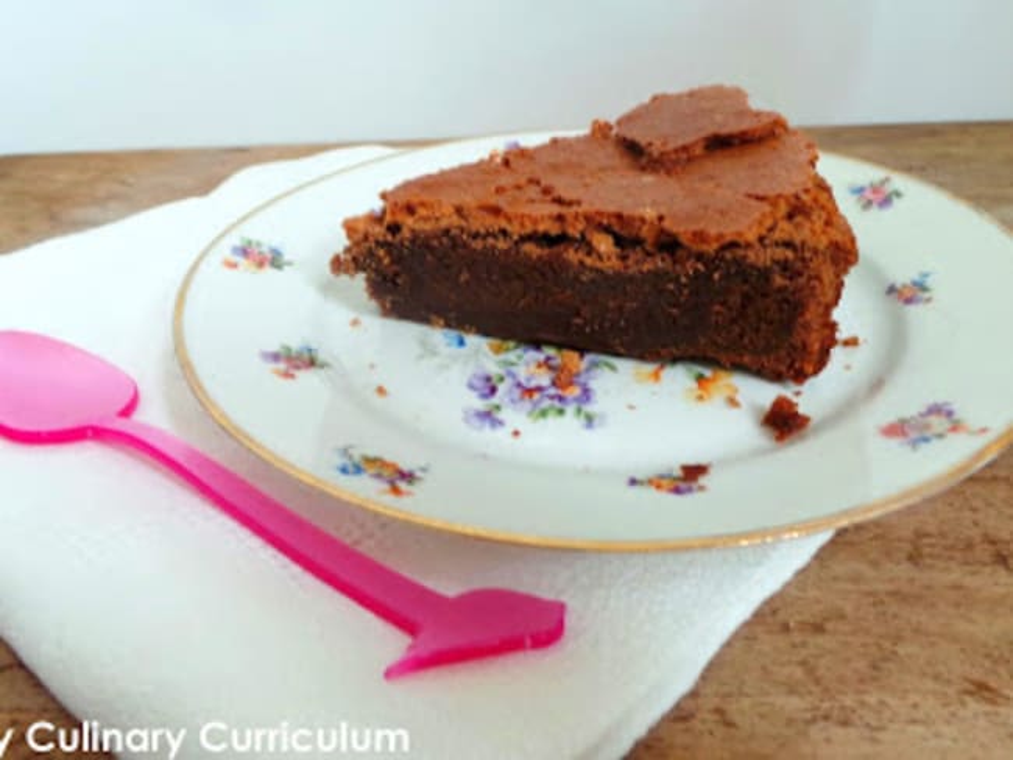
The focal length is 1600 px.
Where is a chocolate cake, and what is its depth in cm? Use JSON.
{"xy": [627, 240], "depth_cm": 32.3}
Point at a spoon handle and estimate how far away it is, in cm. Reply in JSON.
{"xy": [284, 527], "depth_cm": 27.3}
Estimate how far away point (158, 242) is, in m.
0.376
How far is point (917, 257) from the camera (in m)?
0.334
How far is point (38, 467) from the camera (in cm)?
29.4
